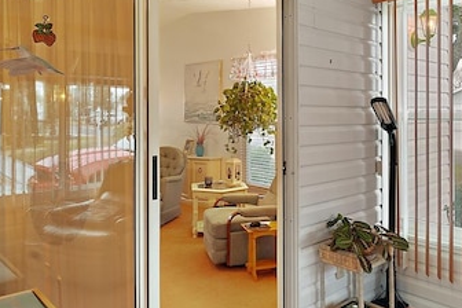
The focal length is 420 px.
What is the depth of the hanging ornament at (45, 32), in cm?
163.0
